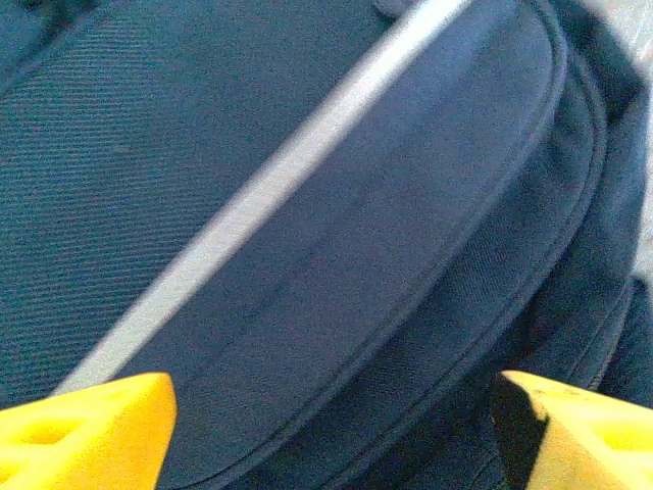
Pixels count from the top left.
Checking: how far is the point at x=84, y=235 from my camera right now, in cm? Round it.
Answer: Around 13 centimetres.
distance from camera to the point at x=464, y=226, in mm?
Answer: Around 129 millimetres.
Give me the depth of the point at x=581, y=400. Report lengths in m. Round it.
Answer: Around 0.07 metres.
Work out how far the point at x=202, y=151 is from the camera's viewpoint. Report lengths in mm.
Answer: Around 134 millimetres.
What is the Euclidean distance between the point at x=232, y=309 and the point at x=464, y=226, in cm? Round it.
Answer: Around 8 centimetres.
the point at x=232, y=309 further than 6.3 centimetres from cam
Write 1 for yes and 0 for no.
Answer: 1
